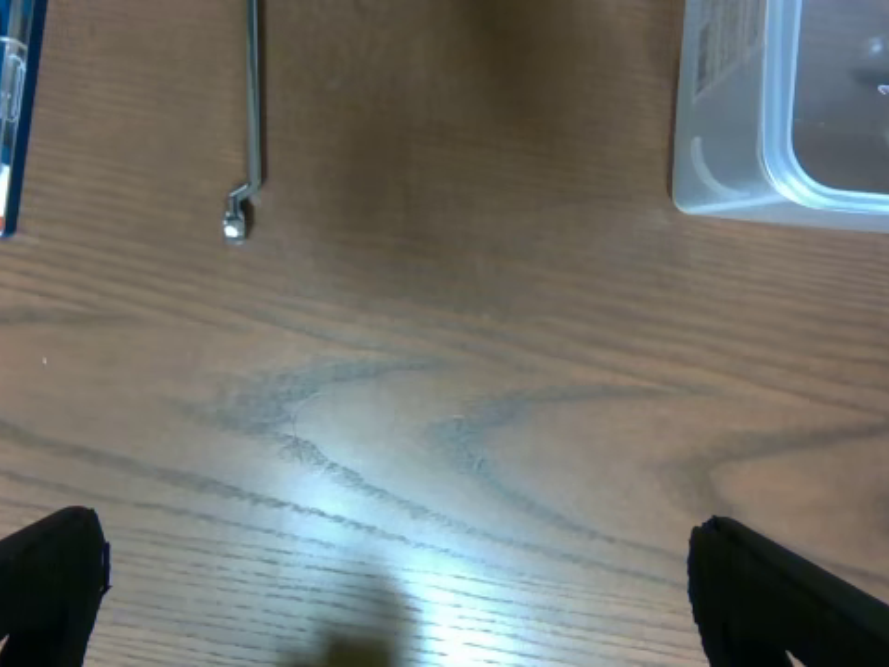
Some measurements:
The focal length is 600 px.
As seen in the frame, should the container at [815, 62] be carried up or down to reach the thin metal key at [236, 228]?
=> down
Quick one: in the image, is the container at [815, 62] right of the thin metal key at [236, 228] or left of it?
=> right
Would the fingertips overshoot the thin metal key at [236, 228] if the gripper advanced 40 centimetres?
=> yes
